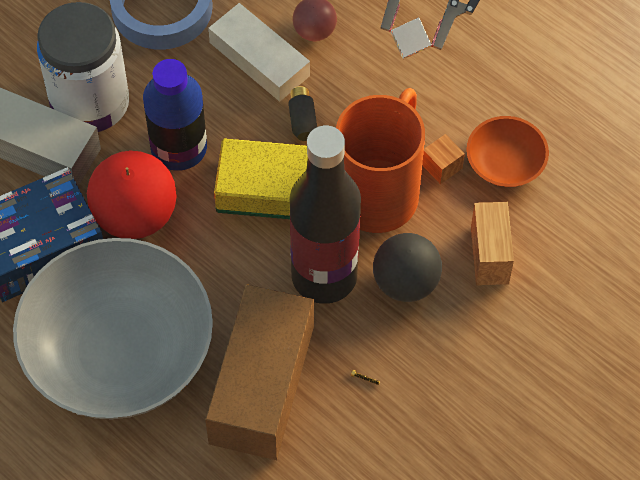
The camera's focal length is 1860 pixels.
distance from the sponge at x=257, y=177 to the plug at x=302, y=112 (meters): 0.1
the mug at x=384, y=145 z distance from camera (meters): 1.7
viewer distance to the sponge at x=257, y=177 (meters): 1.7
the block at x=492, y=243 z-depth (meters): 1.6
